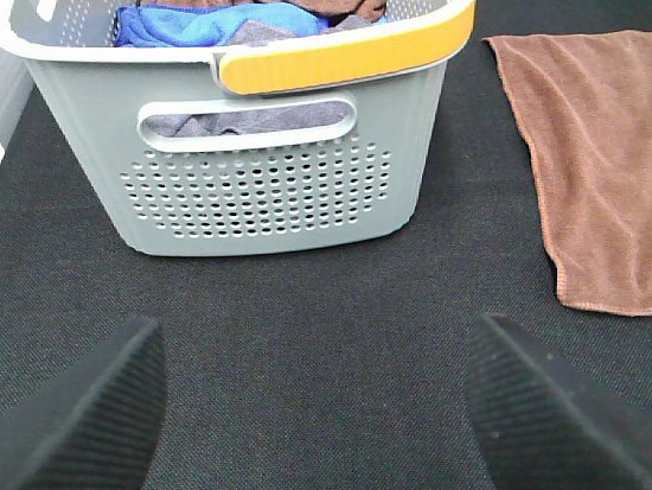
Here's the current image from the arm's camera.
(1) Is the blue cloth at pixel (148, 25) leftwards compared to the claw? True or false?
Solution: True
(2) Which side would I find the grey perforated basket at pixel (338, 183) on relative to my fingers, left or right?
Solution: Right
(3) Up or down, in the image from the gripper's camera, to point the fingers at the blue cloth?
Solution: Up
